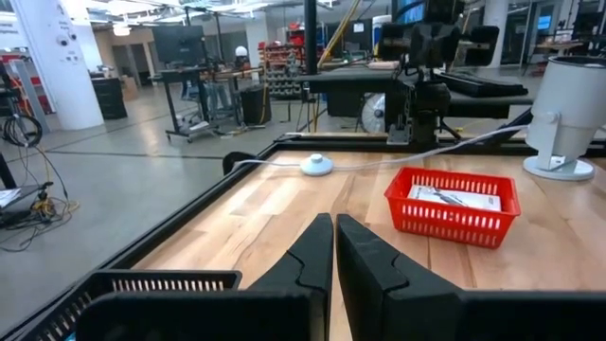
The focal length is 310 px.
Judging by depth only, is the surface at [435, 163] nearer to the viewer than the surface at [576, 119]? Yes or no?
Answer: no
what is distance of the surface at [445, 56] to the camera
(in centimetres) No need to be exact. Spell it out.
Answer: forty-nine centimetres
Checking: how far is the white puck from my camera right now in centimetres? No need to be exact. Spell it out.
Answer: sixty-six centimetres
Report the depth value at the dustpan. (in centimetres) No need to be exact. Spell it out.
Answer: dustpan not visible
